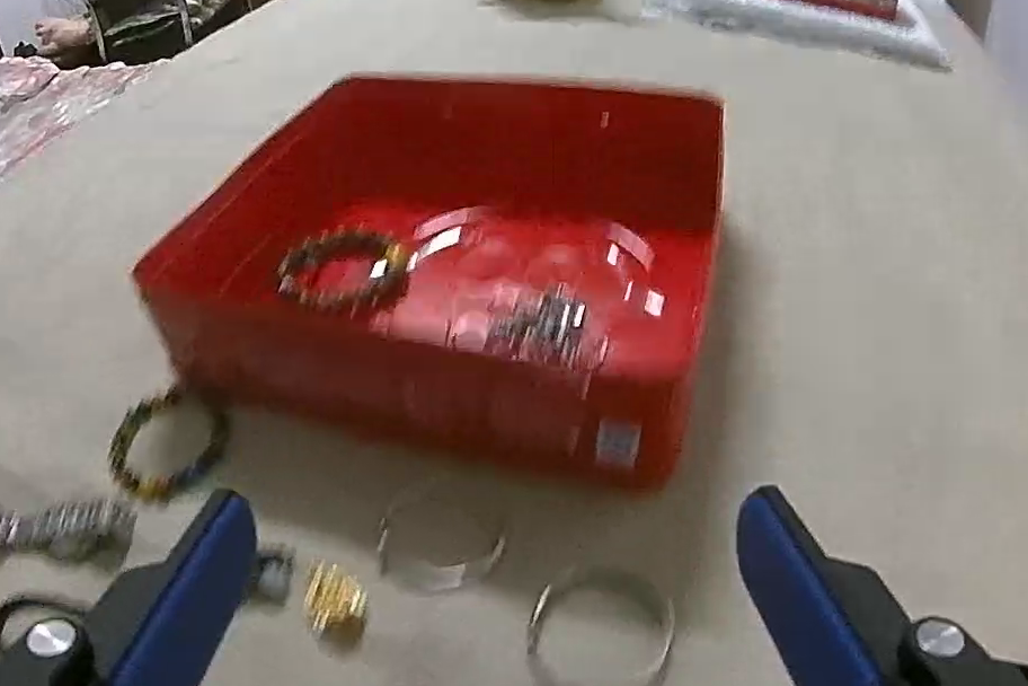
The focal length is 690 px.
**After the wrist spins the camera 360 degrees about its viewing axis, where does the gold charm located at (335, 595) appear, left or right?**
left

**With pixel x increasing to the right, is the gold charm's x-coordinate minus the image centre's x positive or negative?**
negative

